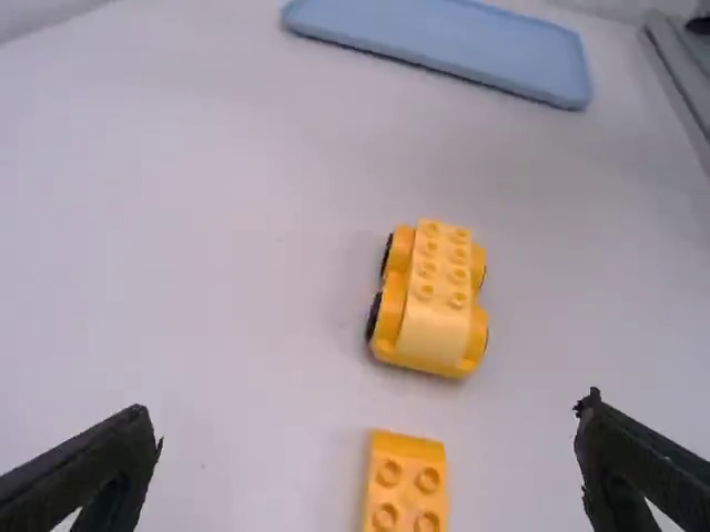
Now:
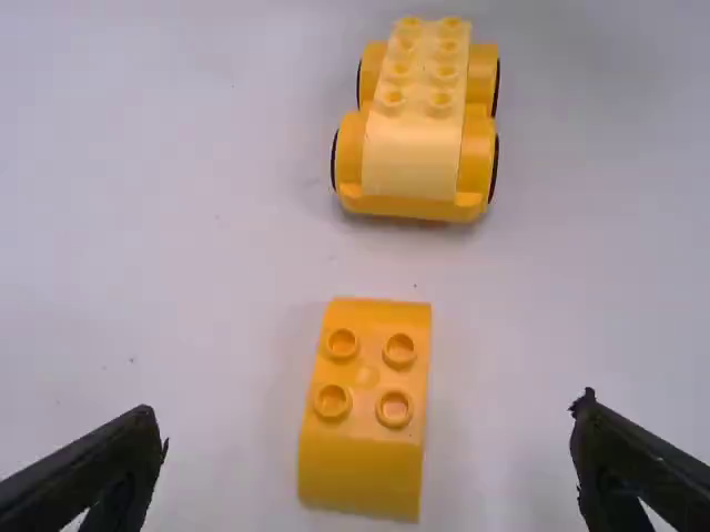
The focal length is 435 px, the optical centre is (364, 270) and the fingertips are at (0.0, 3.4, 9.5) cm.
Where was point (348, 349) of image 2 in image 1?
[395, 477]
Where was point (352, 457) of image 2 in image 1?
out of view
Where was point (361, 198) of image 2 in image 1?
[392, 353]
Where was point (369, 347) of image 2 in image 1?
[407, 476]
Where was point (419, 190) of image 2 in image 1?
[437, 356]
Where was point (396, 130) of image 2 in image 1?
[427, 313]
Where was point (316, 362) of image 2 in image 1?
[370, 485]
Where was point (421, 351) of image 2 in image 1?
[442, 481]
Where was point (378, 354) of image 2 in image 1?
[414, 481]
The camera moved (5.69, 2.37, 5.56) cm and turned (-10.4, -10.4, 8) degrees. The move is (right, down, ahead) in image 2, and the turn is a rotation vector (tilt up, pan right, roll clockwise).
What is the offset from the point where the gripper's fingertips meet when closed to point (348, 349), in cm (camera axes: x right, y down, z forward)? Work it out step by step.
In image 1: (395, 477)
Lens distortion: small
Without the rotation = (395, 477) rotated by (10.4, 10.4, -8) degrees = (494, 381)
Shift in x = 494 - 348 = 146 px
Pixels from centre = 494 - 364 = 130 px
Depth = (focal length * move right - pixels from centre * move ahead) / shift = (435 * 5.69 - 130 * 5.56) / 146 = (2475.15 - 722.8) / 146 = 1752.35 / 146 = 12.0 cm
Right of the camera = (x - centre x) * depth / focal length = (348 - 364) * 12.0 / 435 = -0.4 cm
Down from the camera = (y - centre y) * depth / focal length = (349 - 270) * 12.0 / 435 = 2.2 cm
From the fingertips = (right, down, depth) - fingertips = (-0.4, 2.2, 12.0) - (0.0, 3.4, 9.5) = (-0.4, -1.2, 2.5) cm
Would the fingertips close on that exact spot? no
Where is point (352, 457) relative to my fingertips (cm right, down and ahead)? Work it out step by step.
In image 1: out of view, so can't triangulate
Estimated depth ≈ 10.8 cm
Right of the camera = (x - centre x) * depth / focal length = (352 - 364) * 10.8 / 435 = -0.3 cm
Down from the camera = (y - centre y) * depth / focal length = (457 - 270) * 10.8 / 435 = 4.6 cm
From the fingertips = (right, down, depth) - fingertips = (-0.3, 4.6, 10.8) - (0.0, 3.4, 9.5) = (-0.3, 1.2, 1.3) cm
Would the fingertips close on that exact spot? maybe
